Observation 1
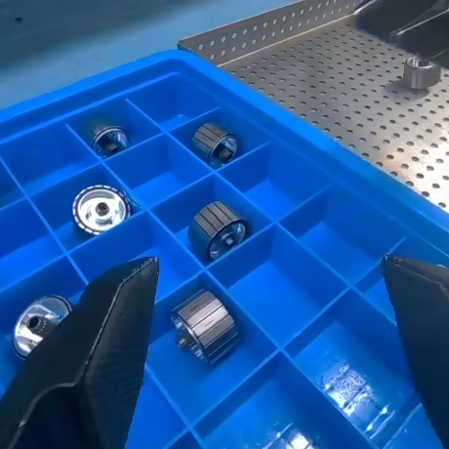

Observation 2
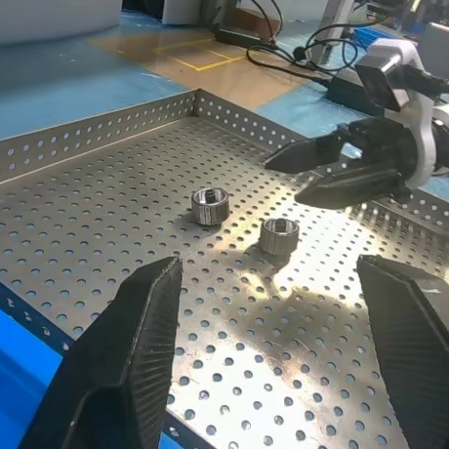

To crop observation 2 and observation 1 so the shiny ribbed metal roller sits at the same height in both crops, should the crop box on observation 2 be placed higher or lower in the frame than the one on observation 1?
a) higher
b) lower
a) higher

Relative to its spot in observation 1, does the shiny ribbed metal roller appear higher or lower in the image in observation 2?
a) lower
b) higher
b) higher

